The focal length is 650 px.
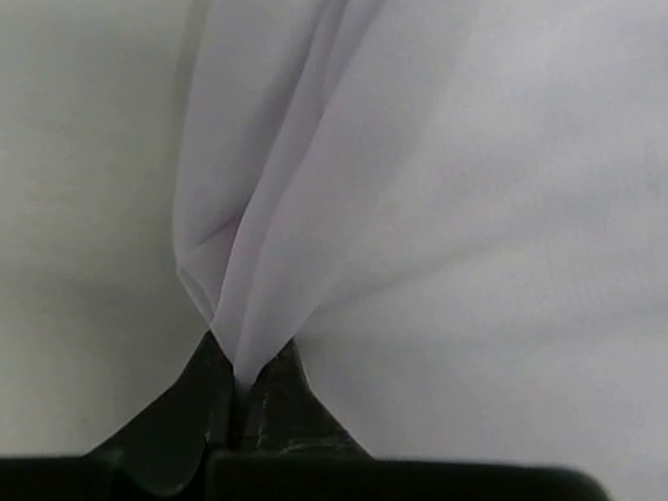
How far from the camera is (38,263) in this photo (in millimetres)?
144

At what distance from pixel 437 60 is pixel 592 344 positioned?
7.9cm

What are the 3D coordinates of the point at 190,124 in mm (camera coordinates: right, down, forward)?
(-30, -26, 136)

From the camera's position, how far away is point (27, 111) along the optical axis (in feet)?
0.43

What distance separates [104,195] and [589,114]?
105 millimetres

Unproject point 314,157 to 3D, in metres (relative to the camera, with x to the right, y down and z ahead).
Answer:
(-0.004, -0.019, 0.135)

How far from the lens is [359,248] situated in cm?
14.1

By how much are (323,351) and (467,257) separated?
3.9 centimetres

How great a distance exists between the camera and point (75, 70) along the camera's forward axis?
131 mm

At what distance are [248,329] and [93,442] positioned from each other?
0.214 ft

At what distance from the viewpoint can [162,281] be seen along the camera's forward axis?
14.9 cm

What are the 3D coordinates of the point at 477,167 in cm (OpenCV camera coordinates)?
(3.0, -1.7, 13.9)

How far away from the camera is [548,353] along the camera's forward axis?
0.16 m

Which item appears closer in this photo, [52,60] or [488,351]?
[52,60]

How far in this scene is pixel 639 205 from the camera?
148 millimetres

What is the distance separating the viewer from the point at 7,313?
147 millimetres

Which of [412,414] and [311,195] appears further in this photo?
[412,414]

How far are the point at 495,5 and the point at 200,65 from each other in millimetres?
60

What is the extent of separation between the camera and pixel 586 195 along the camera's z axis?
0.14 m

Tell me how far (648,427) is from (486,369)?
0.164 ft
